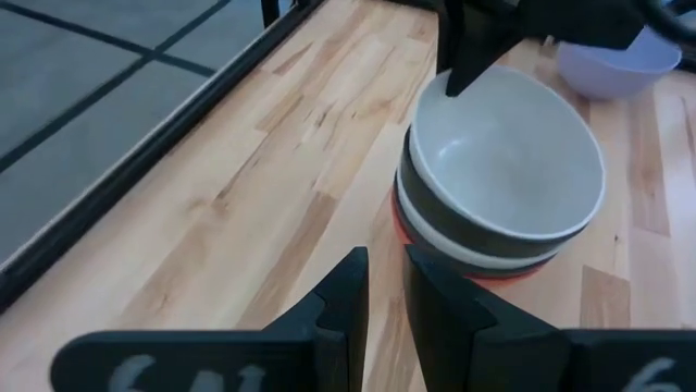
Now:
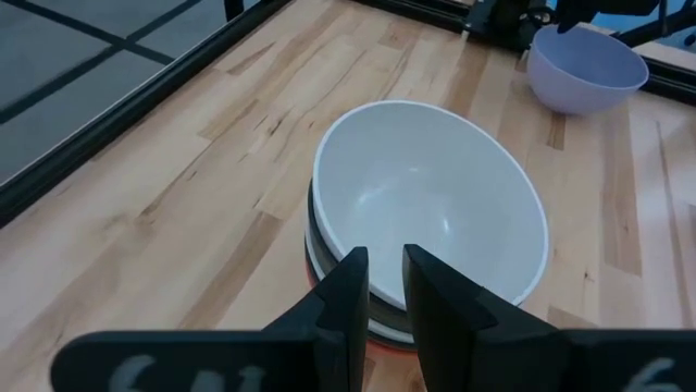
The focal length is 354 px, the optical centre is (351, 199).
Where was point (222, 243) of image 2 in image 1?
[288, 219]
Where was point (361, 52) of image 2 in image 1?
[392, 47]
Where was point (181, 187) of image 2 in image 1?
[247, 174]
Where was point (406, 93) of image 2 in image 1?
hidden
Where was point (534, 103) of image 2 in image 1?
[559, 86]
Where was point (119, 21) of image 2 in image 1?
[145, 33]
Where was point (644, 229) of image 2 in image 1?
[671, 195]
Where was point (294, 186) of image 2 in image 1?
[344, 169]
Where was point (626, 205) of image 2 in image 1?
[653, 174]
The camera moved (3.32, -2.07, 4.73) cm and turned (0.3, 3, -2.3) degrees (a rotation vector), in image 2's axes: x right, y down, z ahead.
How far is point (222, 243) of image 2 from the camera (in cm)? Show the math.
Match in image 1: (288, 219)
Lens distortion: small
With the camera's turn undone = (288, 219) rotated by (-0.3, -3, 2.3) degrees = (268, 218)
Shift in x = 268 - 222 = 46 px
Pixels from centre = 268 - 351 = -83 px
Depth = (focal length * move right - pixels from centre * move ahead) / shift = (354 * 3.32 - (-83) * 4.73) / 46 = (1175.28 - (-392.59)) / 46 = 1567.87 / 46 = 34.1 cm
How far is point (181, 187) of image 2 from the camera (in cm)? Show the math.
Match in image 1: (247, 174)
Lens distortion: small
With the camera's turn undone = (247, 174) rotated by (-0.3, -3, 2.3) degrees = (228, 171)
Shift in x = 228 - 181 = 47 px
Pixels from centre = 228 - 351 = -123 px
Depth = (focal length * move right - pixels from centre * move ahead) / shift = (354 * 3.32 - (-123) * 4.73) / 47 = (1175.28 - (-581.79)) / 47 = 1757.07 / 47 = 37.4 cm
